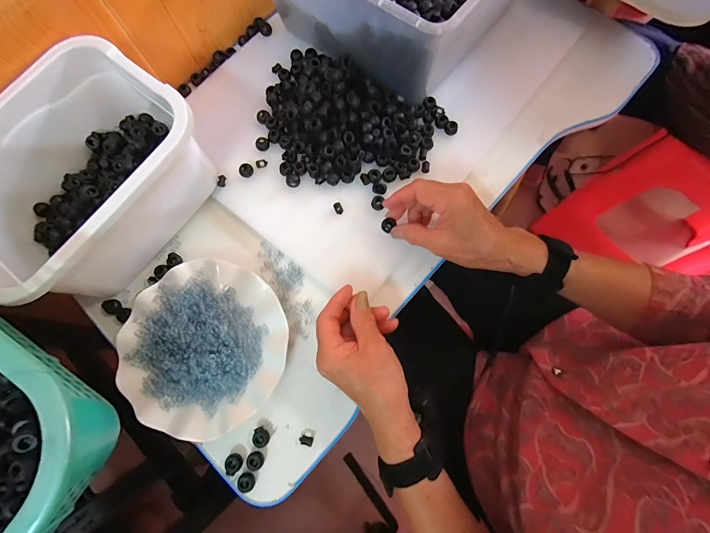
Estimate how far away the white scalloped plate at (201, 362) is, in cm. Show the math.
Edge pixels: (201, 258), (201, 443)
Actual size ~ 20.8 cm
Apparent size = 443 - 258 = 185 px
Focal length ~ 340 px
Depth = focal length * actual size / apparent size = 340 * 20.8 / 185 = 38.2 cm
